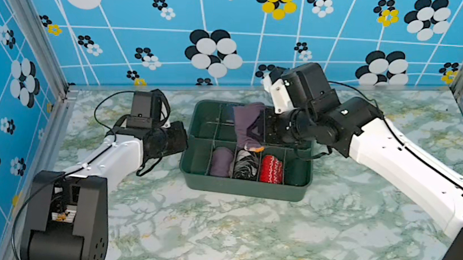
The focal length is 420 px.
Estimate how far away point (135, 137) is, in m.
0.71
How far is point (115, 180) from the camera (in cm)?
62.6
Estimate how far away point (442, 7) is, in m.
1.06
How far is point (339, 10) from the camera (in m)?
1.08
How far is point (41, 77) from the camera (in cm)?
116.6
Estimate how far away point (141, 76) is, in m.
1.24
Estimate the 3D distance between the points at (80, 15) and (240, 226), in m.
0.67
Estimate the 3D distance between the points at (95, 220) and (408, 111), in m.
0.94
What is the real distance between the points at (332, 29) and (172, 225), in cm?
65.4
